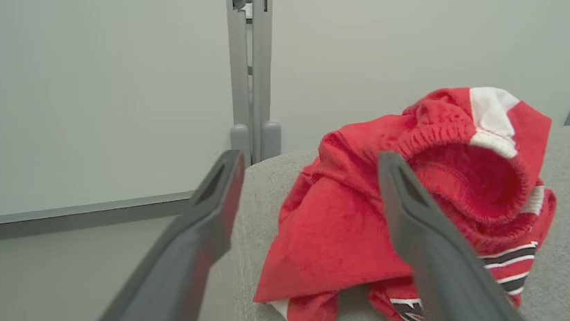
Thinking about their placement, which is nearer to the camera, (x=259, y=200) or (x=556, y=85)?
(x=259, y=200)

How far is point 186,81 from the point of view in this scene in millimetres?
638

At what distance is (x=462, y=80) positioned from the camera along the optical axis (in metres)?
0.779

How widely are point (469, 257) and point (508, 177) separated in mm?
134

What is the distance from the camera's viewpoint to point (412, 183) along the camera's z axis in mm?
90

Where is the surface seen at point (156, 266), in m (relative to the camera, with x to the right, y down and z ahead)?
(-0.025, 0.021, 0.070)

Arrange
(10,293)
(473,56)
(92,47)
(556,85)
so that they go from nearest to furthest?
(92,47), (10,293), (473,56), (556,85)

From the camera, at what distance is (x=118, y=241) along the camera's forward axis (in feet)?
2.429

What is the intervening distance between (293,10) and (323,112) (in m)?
0.232

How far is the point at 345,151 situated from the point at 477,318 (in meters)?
0.198

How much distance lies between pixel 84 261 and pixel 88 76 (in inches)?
14.41

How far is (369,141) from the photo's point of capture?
231mm

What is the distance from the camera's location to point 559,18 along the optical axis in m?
0.757

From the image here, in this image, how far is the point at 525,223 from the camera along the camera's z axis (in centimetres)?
18.4

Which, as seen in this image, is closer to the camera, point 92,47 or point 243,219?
point 243,219

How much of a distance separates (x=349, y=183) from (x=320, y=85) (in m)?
0.502

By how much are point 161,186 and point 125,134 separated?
142mm

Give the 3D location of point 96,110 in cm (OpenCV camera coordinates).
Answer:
(-34.7, -9.2, 62.7)

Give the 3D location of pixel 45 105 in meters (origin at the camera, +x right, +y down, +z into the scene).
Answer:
(-0.424, -0.098, 0.600)

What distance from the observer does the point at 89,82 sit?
59.7 cm

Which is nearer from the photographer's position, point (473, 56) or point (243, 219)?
point (243, 219)

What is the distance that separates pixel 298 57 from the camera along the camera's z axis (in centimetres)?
66.3

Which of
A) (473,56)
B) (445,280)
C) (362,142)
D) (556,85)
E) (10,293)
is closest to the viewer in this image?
(445,280)
